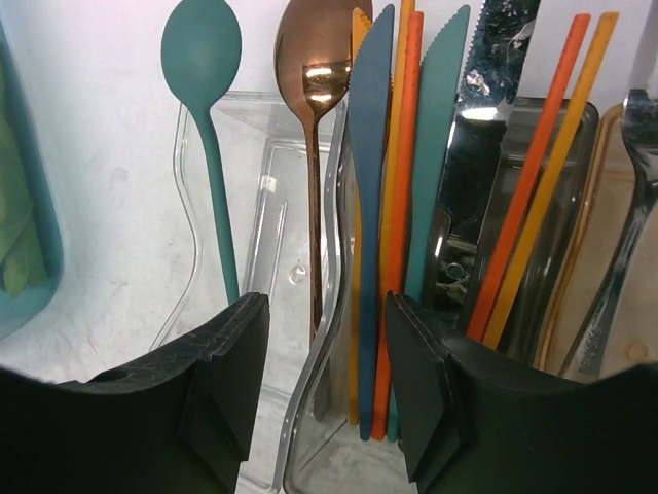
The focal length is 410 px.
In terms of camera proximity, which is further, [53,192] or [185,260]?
[53,192]

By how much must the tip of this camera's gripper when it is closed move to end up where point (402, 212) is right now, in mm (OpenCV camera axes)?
(31, -31, 1)

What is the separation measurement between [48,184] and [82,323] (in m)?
0.112

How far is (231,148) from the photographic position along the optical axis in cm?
24.7

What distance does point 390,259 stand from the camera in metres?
0.161

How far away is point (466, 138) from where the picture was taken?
0.443 feet

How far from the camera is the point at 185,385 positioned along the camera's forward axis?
0.068m

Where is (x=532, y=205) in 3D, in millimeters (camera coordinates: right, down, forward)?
(68, -13, 133)

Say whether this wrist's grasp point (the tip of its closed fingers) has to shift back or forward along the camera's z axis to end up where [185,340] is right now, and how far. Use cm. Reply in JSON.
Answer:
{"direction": "back", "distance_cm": 5.4}

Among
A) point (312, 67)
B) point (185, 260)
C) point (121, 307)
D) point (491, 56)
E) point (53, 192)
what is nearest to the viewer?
point (491, 56)

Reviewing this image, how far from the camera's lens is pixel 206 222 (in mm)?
256

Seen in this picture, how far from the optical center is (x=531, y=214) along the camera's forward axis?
134 millimetres

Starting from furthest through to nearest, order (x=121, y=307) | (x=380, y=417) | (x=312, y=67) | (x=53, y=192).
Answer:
(x=53, y=192), (x=121, y=307), (x=380, y=417), (x=312, y=67)

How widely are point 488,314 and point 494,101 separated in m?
0.077

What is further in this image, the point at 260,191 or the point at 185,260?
the point at 185,260

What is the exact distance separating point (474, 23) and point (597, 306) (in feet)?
0.338

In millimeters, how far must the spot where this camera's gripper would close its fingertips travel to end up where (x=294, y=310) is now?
85

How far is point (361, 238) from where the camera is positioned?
0.536 ft

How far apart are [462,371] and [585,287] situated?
8.9 centimetres

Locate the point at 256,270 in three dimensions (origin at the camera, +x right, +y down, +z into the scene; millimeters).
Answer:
(-42, 14, 240)

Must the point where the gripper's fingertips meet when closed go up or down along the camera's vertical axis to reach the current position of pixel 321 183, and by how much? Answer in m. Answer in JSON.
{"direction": "up", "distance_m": 0.044}

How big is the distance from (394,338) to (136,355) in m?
0.218

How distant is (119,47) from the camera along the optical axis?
0.934 feet

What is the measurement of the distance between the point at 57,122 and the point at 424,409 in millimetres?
345

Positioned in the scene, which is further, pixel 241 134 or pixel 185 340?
pixel 241 134

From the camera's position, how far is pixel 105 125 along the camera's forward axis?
0.954 feet

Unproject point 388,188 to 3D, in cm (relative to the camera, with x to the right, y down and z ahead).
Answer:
(2.3, -2.1, 15.1)
